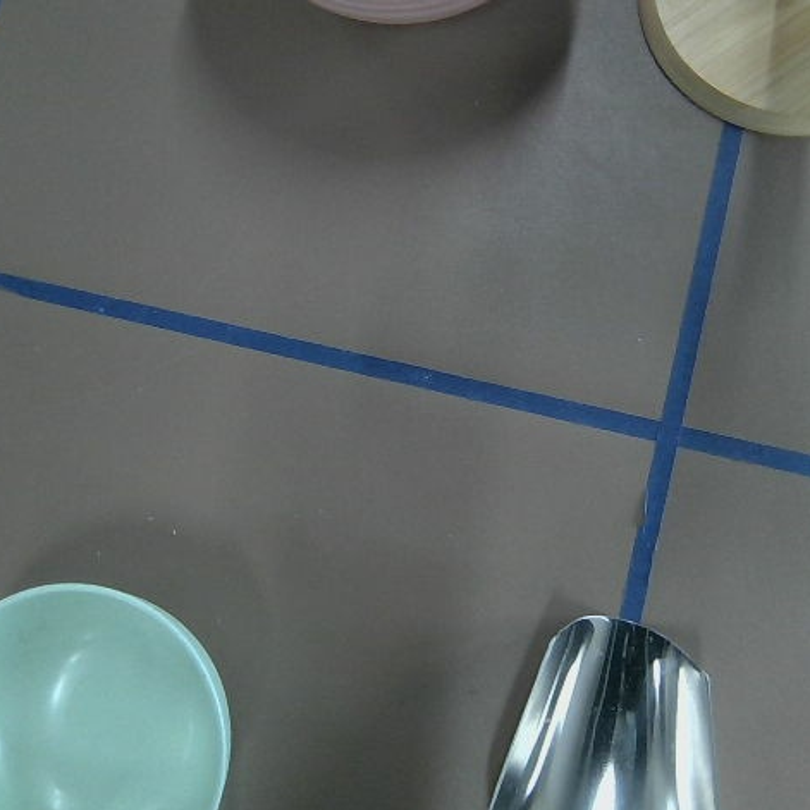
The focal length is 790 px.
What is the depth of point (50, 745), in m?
0.370
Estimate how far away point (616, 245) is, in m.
0.388
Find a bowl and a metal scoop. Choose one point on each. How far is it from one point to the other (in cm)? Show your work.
Bowl: pixel (71, 705), depth ≈ 37.4 cm
Metal scoop: pixel (611, 748), depth ≈ 33.5 cm
Gap in the image plane ≈ 24.5 cm
Depth gap = 37.4 - 33.5 = 3.9 cm
Straight-line distance = sqrt(gap in the image plane^2 + depth gap^2) = sqrt(24.5^2 + 3.9^2) = 24.8 cm
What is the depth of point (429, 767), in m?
0.361
